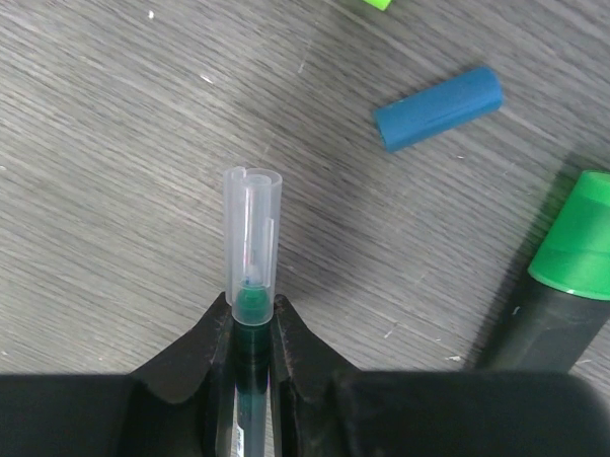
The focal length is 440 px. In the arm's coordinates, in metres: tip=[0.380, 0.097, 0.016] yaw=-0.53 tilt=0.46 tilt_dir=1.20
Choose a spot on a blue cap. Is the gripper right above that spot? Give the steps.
Blue cap: at (439, 106)
Going straight down, the gripper lands at: (250, 301)
Offset right in the picture ≈ 0.051 m
Offset up in the picture ≈ 0.065 m
Picture right, in the arm's axes = (cos(yaw), sin(yaw)) = (cos(-0.53), sin(-0.53)) = (0.863, -0.506)
Picture up, in the arm's axes = (-sin(yaw), cos(yaw)) = (0.506, 0.863)
Move = offset right * picture right + offset up * picture up = 0.051 * (0.863, -0.506) + 0.065 * (0.506, 0.863) = (0.077, 0.030) m
Target = tip + move = (0.380, 0.097) + (0.077, 0.030) = (0.457, 0.127) m
Length of the move = sqrt(0.077^2 + 0.030^2) = 0.083 m
Lined up (within 0.02 m)? 0.083 >= 0.02, so no
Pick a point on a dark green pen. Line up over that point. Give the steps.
Dark green pen: at (248, 406)
Going straight down, the gripper lands at: (250, 301)
Offset right in the picture ≈ 0.004 m
Offset up in the picture ≈ -0.011 m
Picture right, in the arm's axes = (cos(yaw), sin(yaw)) = (cos(-0.53), sin(-0.53)) = (0.863, -0.506)
Picture up, in the arm's axes = (-sin(yaw), cos(yaw)) = (0.506, 0.863)
Move = offset right * picture right + offset up * picture up = 0.004 * (0.863, -0.506) + (-0.011) * (0.506, 0.863) = (-0.002, -0.012) m
Target = tip + move = (0.380, 0.097) + (-0.002, -0.012) = (0.378, 0.085) m
Length of the move = sqrt((-0.002)^2 + (-0.012)^2) = 0.012 m
Lined up already (within 0.02 m)? 0.012 < 0.02, so yes
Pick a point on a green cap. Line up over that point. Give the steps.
Green cap: at (589, 263)
Going straight down, the gripper lands at: (250, 301)
Offset right in the picture ≈ 0.098 m
Offset up in the picture ≈ 0.023 m
Picture right, in the arm's axes = (cos(yaw), sin(yaw)) = (cos(-0.53), sin(-0.53)) = (0.863, -0.506)
Picture up, in the arm's axes = (-sin(yaw), cos(yaw)) = (0.506, 0.863)
Move = offset right * picture right + offset up * picture up = 0.098 * (0.863, -0.506) + 0.023 * (0.506, 0.863) = (0.096, -0.030) m
Target = tip + move = (0.380, 0.097) + (0.096, -0.030) = (0.476, 0.067) m
Length of the move = sqrt(0.096^2 + (-0.030)^2) = 0.101 m
Lined up already (within 0.02 m)? 0.101 >= 0.02, so no
